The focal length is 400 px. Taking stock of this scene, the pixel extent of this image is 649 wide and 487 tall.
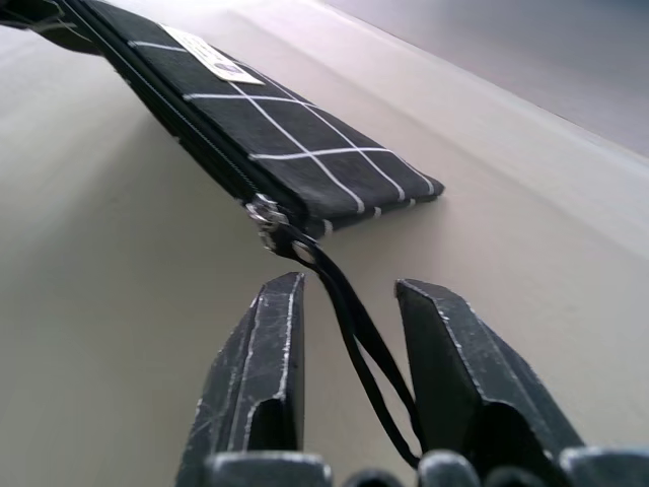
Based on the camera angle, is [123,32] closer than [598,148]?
Yes

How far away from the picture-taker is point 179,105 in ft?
0.409

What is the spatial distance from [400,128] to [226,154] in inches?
6.43

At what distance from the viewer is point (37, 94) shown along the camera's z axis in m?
0.308

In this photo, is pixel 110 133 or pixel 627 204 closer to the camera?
pixel 627 204

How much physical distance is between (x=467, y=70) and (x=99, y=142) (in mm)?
259

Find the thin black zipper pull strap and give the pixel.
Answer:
(349,324)

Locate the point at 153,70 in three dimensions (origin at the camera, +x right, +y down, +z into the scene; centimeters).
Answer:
(-5.5, -5.7, 13.2)

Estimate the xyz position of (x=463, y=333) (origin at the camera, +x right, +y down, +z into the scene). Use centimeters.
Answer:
(2.5, 1.6, 7.0)

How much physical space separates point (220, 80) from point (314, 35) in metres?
0.199

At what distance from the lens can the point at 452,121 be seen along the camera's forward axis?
0.252m

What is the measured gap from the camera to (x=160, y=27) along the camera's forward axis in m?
0.163

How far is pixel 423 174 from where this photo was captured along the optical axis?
0.230m

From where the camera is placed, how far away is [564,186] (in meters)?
0.219

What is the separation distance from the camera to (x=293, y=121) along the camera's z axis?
15.6 cm

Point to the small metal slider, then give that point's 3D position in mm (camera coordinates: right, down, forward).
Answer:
[266, 216], at (-14, -7, 106)

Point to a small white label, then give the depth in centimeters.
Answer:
(212,53), 17.1 centimeters

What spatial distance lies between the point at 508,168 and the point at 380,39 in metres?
0.150

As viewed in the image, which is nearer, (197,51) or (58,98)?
(197,51)

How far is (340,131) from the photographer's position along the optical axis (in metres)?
0.175
